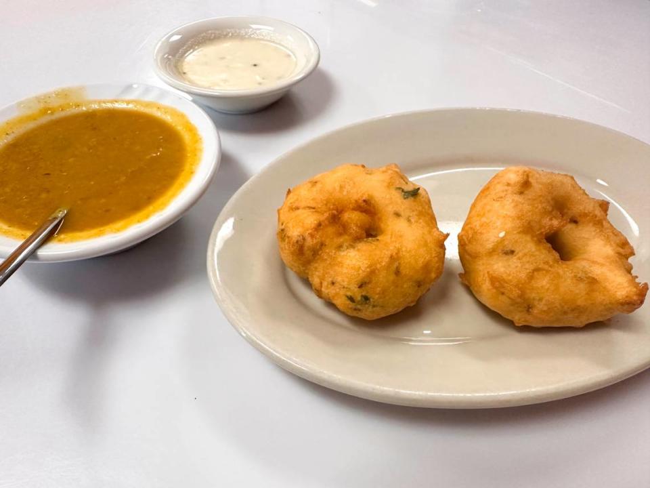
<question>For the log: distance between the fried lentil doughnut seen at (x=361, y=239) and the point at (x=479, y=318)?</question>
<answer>Roughly 6.1 centimetres</answer>
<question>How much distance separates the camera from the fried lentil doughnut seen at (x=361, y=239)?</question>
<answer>Roughly 36.0 centimetres</answer>
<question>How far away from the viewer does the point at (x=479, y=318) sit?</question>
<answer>Roughly 35.5 centimetres</answer>
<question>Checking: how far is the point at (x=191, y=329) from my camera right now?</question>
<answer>Roughly 36.3 centimetres</answer>
